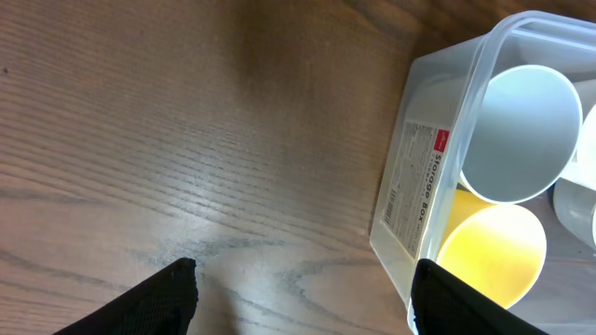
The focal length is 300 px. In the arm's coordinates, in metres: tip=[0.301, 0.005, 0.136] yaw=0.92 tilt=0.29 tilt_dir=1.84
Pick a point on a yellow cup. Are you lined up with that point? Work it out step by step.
Yellow cup: at (494, 245)
Where the gripper would land: (266, 168)
Error right in the picture ~ 0.146 m
Error up in the picture ~ -0.041 m
Picture right, in the arm's axes = (cos(yaw), sin(yaw)) = (cos(0.92), sin(0.92)) = (0.606, 0.796)
Picture up, in the arm's axes = (-sin(yaw), cos(yaw)) = (-0.796, 0.606)
Move = error right * picture right + error up * picture up = 0.146 * (0.606, 0.796) + (-0.041) * (-0.796, 0.606) = (0.121, 0.091) m
Goal = tip + move = (0.301, 0.005) + (0.121, 0.091) = (0.422, 0.096) m
Length of the move = sqrt(0.121**2 + 0.091**2) = 0.151 m
Lined up (within 0.02 m)? 0.151 >= 0.02, so no
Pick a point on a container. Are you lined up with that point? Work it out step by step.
Container: at (543, 38)
Where the gripper would land: (266, 168)
Error right in the picture ~ 0.131 m
Error up in the picture ~ 0.084 m
Picture right, in the arm's axes = (cos(yaw), sin(yaw)) = (cos(0.92), sin(0.92)) = (0.606, 0.796)
Picture up, in the arm's axes = (-sin(yaw), cos(yaw)) = (-0.796, 0.606)
Move = error right * picture right + error up * picture up = 0.131 * (0.606, 0.796) + 0.084 * (-0.796, 0.606) = (0.013, 0.155) m
Goal = tip + move = (0.301, 0.005) + (0.013, 0.155) = (0.314, 0.160) m
Length of the move = sqrt(0.013**2 + 0.155**2) = 0.156 m
Lined up (within 0.02 m)? 0.156 >= 0.02, so no
